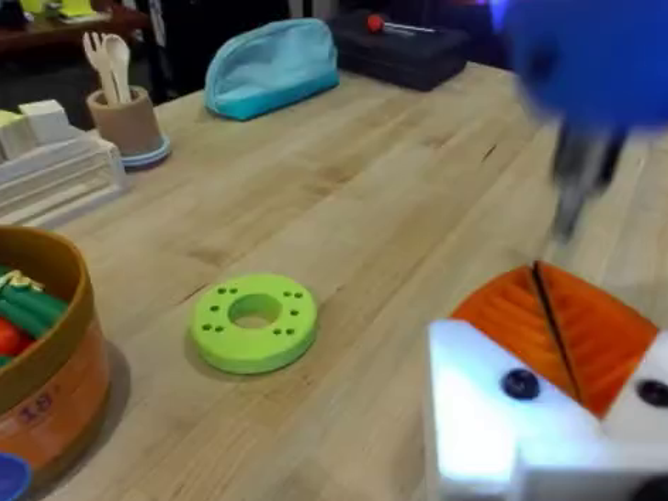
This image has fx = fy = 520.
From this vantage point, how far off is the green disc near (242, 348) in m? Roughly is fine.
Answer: 0.34 meters
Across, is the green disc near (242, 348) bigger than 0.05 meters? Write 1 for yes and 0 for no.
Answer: 1
